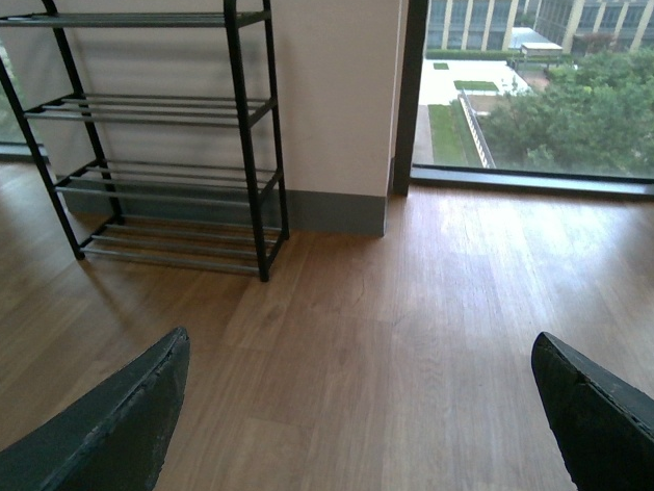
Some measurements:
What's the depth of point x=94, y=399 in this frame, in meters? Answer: I'd estimate 0.072 m.
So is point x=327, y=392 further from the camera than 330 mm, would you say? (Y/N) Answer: Y.
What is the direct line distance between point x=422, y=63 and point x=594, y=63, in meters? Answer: I get 0.529 m.
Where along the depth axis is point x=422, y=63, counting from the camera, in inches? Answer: Roughly 45.4 in from the viewpoint.
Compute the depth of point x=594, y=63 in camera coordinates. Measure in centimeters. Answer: Close to 121.7 cm.
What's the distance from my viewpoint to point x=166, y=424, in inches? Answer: Estimated at 3.4 in.
